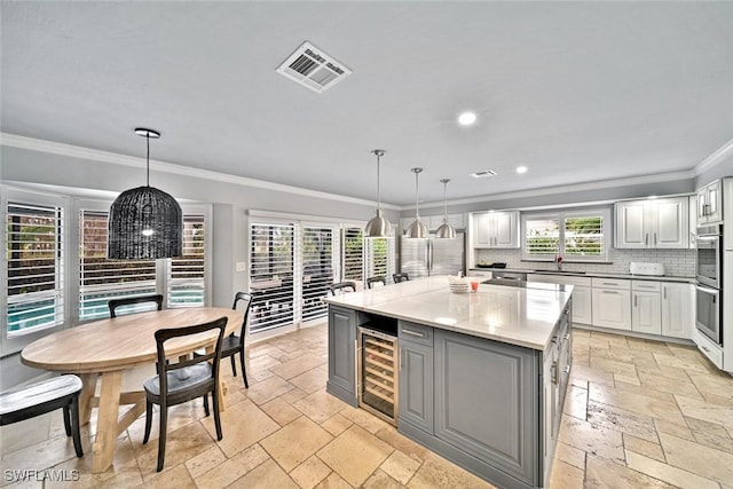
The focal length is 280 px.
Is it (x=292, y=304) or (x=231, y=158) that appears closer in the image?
(x=231, y=158)

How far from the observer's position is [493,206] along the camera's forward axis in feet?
19.1

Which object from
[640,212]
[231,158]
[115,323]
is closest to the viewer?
[115,323]

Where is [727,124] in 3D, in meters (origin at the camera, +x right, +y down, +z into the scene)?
(3.06, -1.02, 2.39)

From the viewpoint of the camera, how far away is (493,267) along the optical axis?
5.81 metres

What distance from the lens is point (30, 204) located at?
2680mm

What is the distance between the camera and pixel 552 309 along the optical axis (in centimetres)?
234

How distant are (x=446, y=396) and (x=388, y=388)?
539 millimetres

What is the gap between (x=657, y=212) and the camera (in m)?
4.19

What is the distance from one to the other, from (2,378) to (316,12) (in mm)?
4002

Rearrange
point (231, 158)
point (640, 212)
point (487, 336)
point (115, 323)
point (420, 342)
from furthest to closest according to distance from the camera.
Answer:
point (640, 212) → point (231, 158) → point (115, 323) → point (420, 342) → point (487, 336)

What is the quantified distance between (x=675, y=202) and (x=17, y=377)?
808 cm

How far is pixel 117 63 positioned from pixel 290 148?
1.48 m

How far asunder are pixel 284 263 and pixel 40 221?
267 cm

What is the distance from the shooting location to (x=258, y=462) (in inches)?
76.5

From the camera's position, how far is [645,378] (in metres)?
3.05

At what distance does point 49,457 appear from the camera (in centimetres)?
196

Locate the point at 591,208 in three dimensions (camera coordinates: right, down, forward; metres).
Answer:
(3.98, -0.63, 4.99)

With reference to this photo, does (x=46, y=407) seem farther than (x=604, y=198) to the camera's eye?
No

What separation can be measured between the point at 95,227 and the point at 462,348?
3970 millimetres

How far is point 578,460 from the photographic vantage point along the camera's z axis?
1.94 meters

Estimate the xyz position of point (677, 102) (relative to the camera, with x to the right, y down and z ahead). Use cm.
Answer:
(221, -101, 201)

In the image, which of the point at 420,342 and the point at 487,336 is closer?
the point at 487,336
